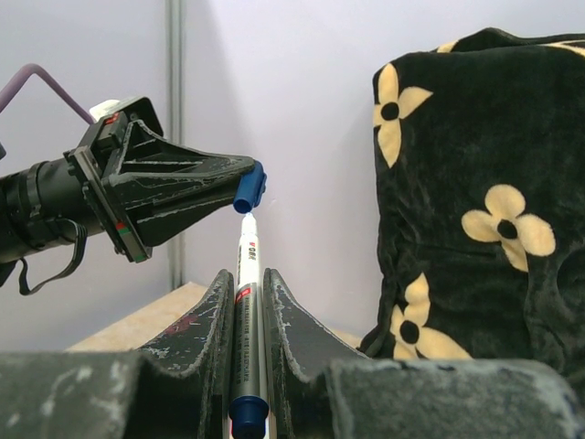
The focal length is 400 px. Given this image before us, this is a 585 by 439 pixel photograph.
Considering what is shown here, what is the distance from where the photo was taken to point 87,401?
3.0 cm

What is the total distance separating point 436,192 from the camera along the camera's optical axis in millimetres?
542

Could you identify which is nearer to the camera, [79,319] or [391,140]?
[391,140]

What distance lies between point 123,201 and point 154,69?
730mm

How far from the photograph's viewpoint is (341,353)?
7.6 cm

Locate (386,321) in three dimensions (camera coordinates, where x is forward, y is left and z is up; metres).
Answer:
(0.583, -0.135, -0.148)

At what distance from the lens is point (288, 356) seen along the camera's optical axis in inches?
2.88

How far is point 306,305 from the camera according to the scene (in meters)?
0.89

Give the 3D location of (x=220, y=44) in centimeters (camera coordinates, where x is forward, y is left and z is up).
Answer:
(84.6, 15.6, 37.9)

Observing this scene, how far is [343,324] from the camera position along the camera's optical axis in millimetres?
867

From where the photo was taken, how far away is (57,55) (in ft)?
2.10

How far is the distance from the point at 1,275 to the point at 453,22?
71.9cm

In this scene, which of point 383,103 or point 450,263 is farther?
point 383,103

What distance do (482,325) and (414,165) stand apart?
9.11 inches

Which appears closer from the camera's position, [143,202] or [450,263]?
[143,202]

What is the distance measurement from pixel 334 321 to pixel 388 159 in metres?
0.40

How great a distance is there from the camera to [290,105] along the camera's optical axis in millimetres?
813

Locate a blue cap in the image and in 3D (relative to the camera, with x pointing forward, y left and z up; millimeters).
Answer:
(249, 187), at (221, 24, 18)
